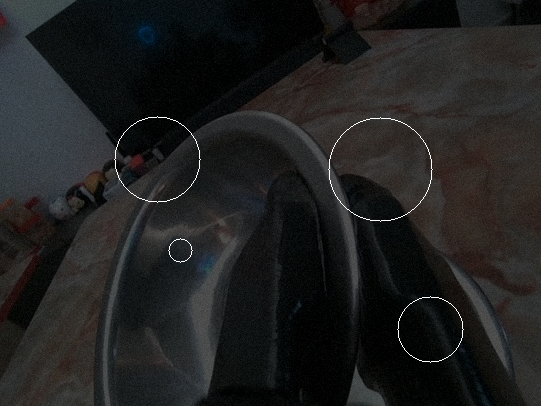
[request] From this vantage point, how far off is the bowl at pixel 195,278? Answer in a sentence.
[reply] From where the picture was taken, the bowl at pixel 195,278 is about 156 millimetres away.
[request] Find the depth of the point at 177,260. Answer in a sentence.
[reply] The camera is separated from the point at 177,260 by 157 millimetres.
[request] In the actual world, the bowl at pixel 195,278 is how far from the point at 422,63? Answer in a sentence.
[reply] The direct distance between the bowl at pixel 195,278 and the point at 422,63 works out to 522 millimetres.
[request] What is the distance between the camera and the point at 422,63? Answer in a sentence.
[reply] From where the picture was taken, the point at 422,63 is about 527 millimetres away.
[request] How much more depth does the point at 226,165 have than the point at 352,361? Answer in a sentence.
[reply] Relative to the camera, the point at 226,165 is deeper than the point at 352,361 by 76 millimetres.
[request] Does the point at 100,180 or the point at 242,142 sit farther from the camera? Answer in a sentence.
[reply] Between the point at 242,142 and the point at 100,180, the one that lies farther from the camera is the point at 100,180.
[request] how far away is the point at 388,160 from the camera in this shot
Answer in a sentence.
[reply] The point at 388,160 has a depth from the camera of 385 millimetres.
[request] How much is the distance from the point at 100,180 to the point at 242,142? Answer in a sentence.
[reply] The segment joining the point at 100,180 and the point at 242,142 has a length of 1738 millimetres.
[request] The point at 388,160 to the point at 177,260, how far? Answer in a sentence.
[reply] The Euclidean distance from the point at 388,160 to the point at 177,260 measures 297 millimetres.
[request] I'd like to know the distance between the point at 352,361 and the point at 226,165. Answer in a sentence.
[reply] Measured in 3D, the distance from the point at 352,361 to the point at 226,165 is 94 millimetres.
